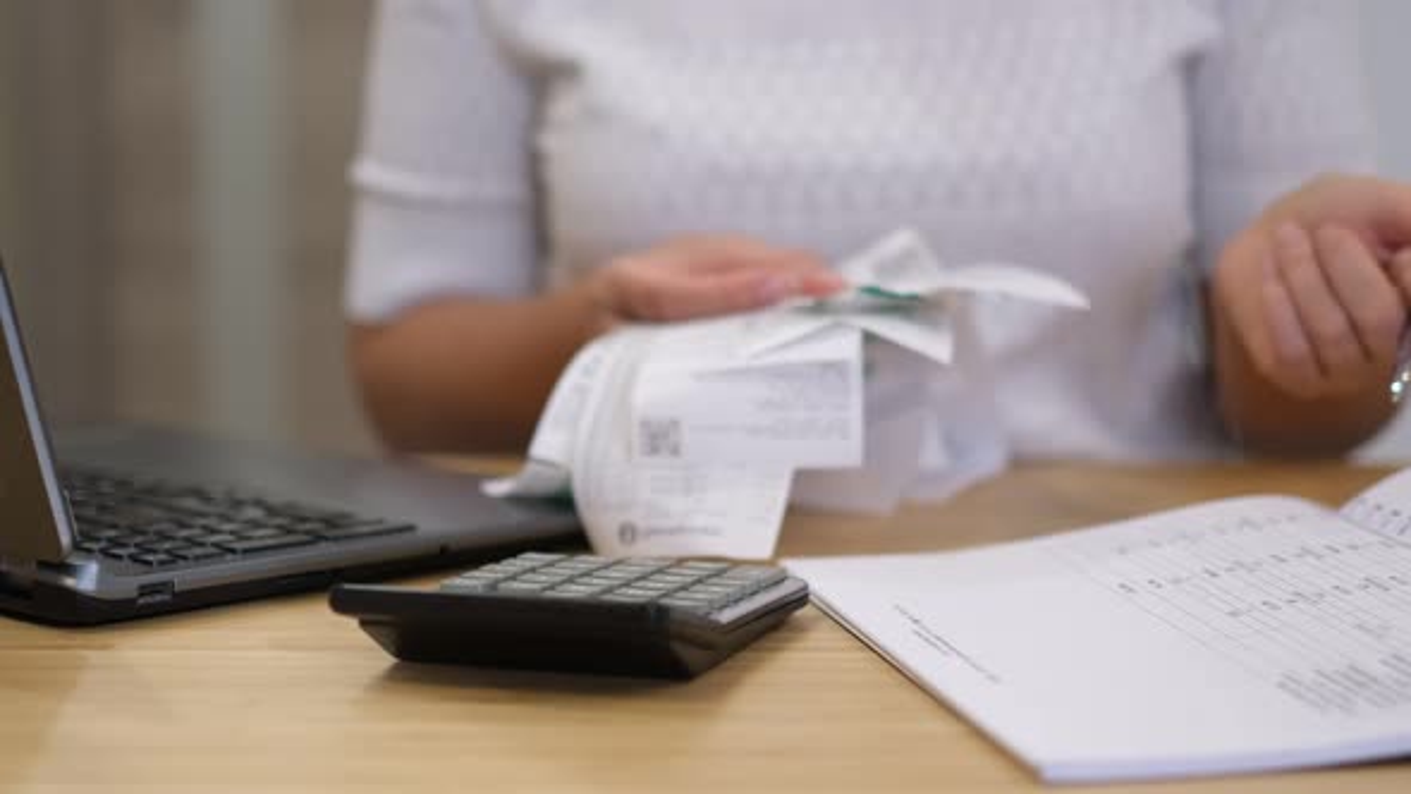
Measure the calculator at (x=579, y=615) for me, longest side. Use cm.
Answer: 13.4 cm end to end.
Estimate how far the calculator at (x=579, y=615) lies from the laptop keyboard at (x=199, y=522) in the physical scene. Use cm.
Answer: I get 19.8 cm.
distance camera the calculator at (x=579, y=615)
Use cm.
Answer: That's 65.0 cm.
